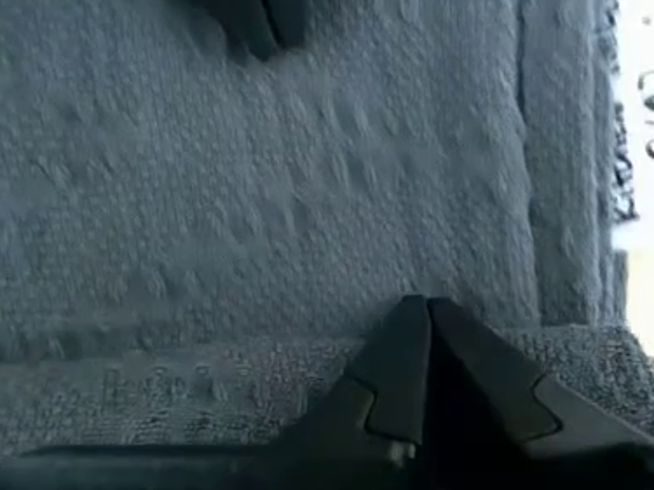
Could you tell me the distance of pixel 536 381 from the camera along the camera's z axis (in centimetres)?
7.0

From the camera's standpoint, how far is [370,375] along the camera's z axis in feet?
0.238

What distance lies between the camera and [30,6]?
4.55 inches

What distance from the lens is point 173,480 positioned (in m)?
0.036

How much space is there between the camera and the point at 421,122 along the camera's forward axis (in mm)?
108

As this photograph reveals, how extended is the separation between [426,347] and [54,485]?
55 millimetres

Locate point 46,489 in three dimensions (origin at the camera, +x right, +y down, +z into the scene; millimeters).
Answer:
(-17, 15, 37)

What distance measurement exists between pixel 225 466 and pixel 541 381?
0.048 m

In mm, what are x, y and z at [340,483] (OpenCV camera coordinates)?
(1, 15, 35)

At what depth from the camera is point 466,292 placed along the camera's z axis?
107mm

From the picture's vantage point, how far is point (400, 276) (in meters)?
0.108

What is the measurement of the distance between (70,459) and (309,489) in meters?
0.015

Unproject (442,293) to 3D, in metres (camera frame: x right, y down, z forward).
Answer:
(0.022, 0.009, 0.107)

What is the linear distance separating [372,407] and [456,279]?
4.9 cm

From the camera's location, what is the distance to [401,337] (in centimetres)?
8.5

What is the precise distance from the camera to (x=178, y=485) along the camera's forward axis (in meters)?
0.036
